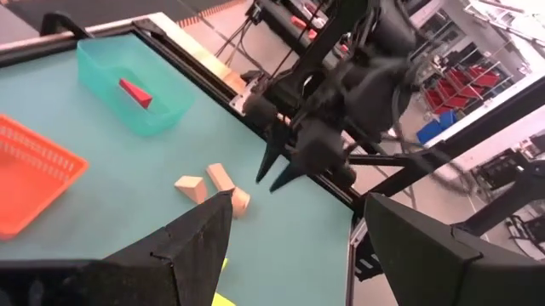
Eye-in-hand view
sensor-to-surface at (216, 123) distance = 64 cm.
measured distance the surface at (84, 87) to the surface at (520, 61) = 565 cm.
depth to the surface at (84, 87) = 48 cm.
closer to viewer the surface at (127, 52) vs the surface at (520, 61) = The surface at (127, 52).
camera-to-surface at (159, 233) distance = 7 cm.
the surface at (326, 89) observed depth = 34 cm.
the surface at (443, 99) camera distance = 488 cm.
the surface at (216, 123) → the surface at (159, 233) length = 59 cm.
